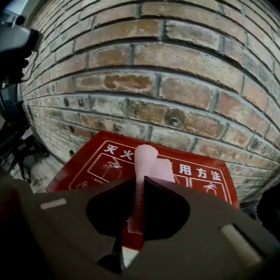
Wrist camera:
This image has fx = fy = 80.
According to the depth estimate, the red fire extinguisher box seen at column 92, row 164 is 140mm from the camera.
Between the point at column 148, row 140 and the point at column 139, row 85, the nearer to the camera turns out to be the point at column 139, row 85.
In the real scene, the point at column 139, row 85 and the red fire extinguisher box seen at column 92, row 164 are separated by 185mm, point to point.
